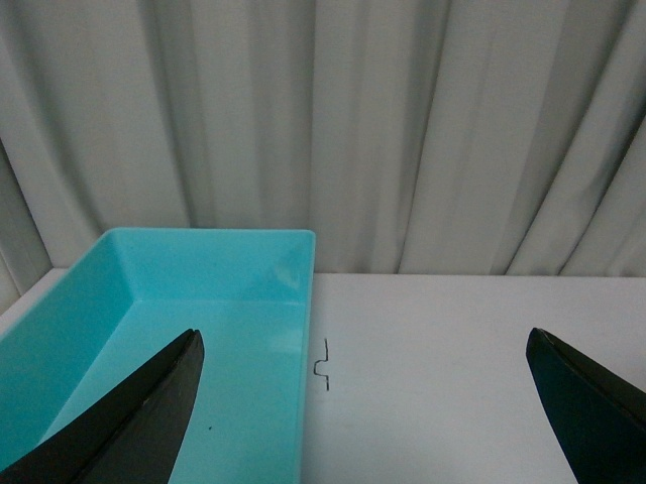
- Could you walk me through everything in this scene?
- An empty-looking teal plastic bin sits on the left side of a pale tabletop, with a thin dark squiggly mark just to its right. Light grey curtains hang across the background. Two dark gripper fingers poke in from the lower left and lower right.
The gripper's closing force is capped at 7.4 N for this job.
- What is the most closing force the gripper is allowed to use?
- The closing force is capped at 7.4 N.
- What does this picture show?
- It shows a robot gripper's view of a pale table holding an open teal bin, with a grey curtain behind it.
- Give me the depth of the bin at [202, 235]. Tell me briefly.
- About 46.5 cm from the camera.
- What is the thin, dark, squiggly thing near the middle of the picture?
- A thin dark line or mark
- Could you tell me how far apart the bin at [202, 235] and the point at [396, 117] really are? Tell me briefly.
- approx 25.6 cm
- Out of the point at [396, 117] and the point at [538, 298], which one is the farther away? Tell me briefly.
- The farther one is the point at [538, 298].
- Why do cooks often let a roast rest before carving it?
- Resting lets the juices settle back into the meat so that fewer run out when it's cut.
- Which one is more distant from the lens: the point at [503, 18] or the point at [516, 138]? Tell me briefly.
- The point at [516, 138] is further away.
